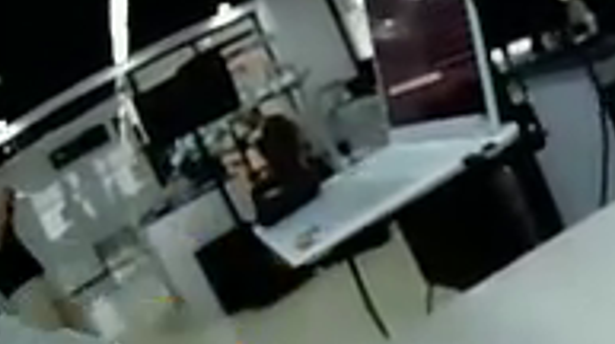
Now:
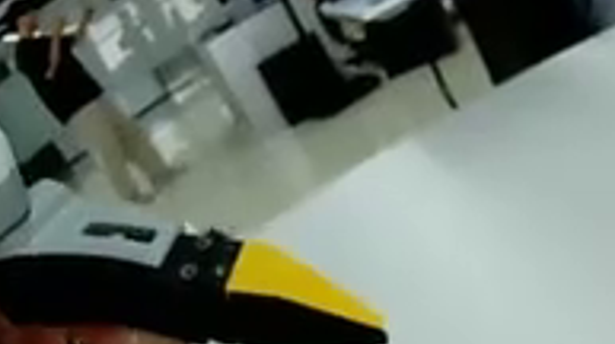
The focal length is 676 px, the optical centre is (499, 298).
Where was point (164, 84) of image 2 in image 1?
[103, 260]
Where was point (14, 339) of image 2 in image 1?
moved
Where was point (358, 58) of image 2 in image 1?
hidden
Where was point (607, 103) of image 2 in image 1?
out of view
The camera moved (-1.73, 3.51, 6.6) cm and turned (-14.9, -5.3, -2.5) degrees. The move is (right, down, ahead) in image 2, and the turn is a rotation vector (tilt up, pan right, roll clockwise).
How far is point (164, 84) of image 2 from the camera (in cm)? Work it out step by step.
Same point in image 1: (103, 260)
Lens distortion: too large to triangulate
Depth ≈ 459.5 cm
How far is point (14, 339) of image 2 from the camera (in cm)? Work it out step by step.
Same point in image 1: it moved, so can't triangulate
Depth ≈ 19.5 cm
